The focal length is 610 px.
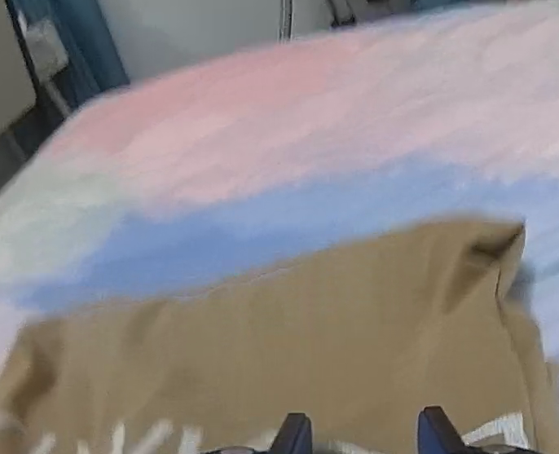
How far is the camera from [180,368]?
0.685 feet

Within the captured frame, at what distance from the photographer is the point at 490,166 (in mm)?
336

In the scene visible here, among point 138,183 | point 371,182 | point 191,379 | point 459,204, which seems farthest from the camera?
point 138,183

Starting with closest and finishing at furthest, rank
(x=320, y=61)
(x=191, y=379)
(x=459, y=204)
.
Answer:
(x=191, y=379)
(x=459, y=204)
(x=320, y=61)

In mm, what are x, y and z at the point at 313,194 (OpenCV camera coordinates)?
(21, -21, 380)

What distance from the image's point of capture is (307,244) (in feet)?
1.098

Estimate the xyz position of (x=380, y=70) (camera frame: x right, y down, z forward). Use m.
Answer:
(0.086, -0.138, 0.515)

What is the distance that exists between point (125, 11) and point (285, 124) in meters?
1.632

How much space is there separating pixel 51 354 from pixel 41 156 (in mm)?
497

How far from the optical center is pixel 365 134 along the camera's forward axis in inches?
16.70

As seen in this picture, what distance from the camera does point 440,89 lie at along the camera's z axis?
0.448 meters

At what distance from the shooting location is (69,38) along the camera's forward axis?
6.239 feet

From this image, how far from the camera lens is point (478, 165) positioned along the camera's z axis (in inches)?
13.41

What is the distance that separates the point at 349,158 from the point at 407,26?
0.265m

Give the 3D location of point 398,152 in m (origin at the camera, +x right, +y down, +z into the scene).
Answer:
(0.076, -0.049, 0.386)

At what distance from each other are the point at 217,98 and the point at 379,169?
10.42 inches

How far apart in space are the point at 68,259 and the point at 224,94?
0.804 ft

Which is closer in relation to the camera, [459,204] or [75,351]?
[75,351]

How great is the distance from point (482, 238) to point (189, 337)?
0.110 m

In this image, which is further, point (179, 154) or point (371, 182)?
point (179, 154)

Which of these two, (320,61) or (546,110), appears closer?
(546,110)

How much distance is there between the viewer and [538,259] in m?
0.262

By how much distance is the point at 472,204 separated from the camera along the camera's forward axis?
0.311 meters
